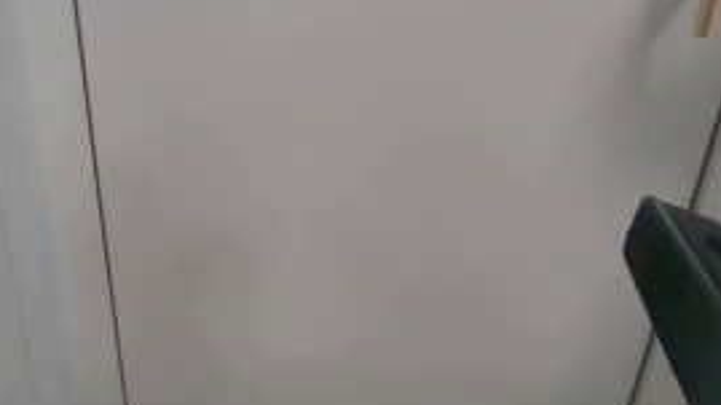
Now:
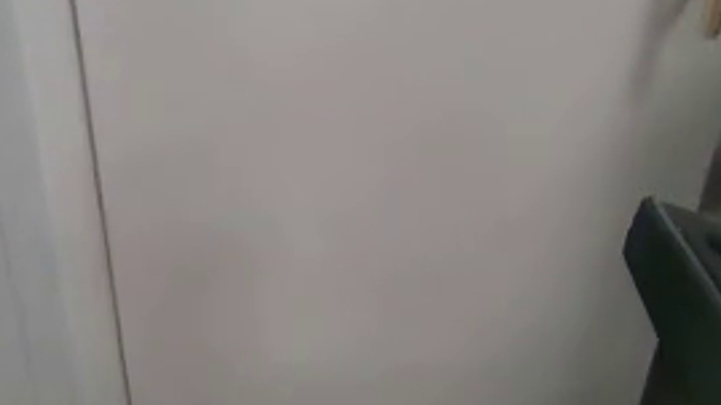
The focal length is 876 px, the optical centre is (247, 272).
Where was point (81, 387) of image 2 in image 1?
[77, 380]
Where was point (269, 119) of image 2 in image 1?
[267, 113]
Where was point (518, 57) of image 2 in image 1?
[516, 54]
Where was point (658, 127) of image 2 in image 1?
[653, 125]
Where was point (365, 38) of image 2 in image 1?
[364, 34]
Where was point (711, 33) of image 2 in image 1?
[700, 32]
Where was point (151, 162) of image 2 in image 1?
[149, 155]
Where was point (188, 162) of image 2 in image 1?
[186, 155]
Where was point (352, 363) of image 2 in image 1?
[348, 358]
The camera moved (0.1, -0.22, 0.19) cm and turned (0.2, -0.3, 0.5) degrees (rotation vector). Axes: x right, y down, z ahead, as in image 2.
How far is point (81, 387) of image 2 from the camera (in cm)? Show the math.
In image 1: (77, 380)
Lens distortion: small
With the camera's turn undone = (77, 380) rotated by (-0.2, 0.3, -0.5) degrees = (83, 384)
Shift in y = 384 - 387 = -3 px, too small to triangulate
Depth ≈ 66.1 cm
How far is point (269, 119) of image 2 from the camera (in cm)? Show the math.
In image 1: (267, 113)
Lens distortion: small
With the camera's turn undone = (267, 113) rotated by (-0.2, 0.3, -0.5) degrees = (270, 116)
Shift in y = 116 - 119 = -3 px, too small to triangulate
Depth ≈ 54.3 cm
